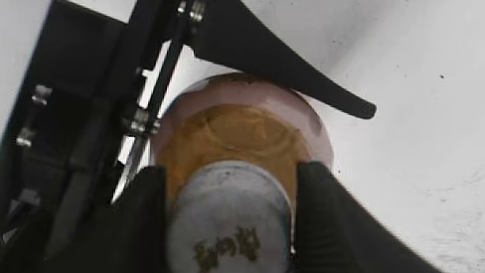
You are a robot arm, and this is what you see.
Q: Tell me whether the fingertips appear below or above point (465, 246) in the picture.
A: above
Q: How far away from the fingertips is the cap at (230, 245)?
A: ~1.7 centimetres
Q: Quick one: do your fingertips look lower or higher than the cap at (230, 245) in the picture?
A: higher
